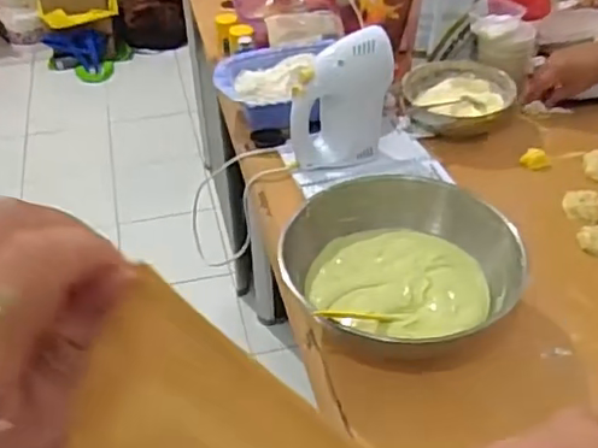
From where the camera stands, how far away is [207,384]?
0.23 metres

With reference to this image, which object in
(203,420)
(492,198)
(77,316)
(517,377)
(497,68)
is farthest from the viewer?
(497,68)

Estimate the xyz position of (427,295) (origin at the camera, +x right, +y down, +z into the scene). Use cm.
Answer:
(14.4, 8.1, 79.8)

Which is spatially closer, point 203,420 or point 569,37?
point 203,420

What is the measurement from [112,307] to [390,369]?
639 mm

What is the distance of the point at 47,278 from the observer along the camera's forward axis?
0.17 meters

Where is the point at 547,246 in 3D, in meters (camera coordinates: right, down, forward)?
(0.318, 0.029, 0.914)

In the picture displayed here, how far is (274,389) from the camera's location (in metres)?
0.23

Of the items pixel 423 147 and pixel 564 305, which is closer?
pixel 564 305

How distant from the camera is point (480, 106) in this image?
1108 mm

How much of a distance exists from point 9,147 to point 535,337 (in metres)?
2.16

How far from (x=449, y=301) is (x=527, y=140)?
1.383 ft

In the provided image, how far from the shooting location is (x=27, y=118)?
260.6cm

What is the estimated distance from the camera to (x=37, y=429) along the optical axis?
0.635 feet

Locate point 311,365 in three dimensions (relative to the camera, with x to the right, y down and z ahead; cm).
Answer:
(1.4, 16.3, 80.4)

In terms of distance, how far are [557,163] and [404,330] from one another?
18.06 inches

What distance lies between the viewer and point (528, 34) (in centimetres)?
115.8

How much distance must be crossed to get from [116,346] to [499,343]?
0.66m

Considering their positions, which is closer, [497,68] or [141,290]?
[141,290]

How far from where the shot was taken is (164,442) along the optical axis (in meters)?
0.24

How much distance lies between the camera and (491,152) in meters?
1.09

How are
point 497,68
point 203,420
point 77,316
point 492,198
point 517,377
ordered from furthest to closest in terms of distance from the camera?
point 497,68 → point 492,198 → point 517,377 → point 203,420 → point 77,316

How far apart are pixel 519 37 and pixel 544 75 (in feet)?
0.27
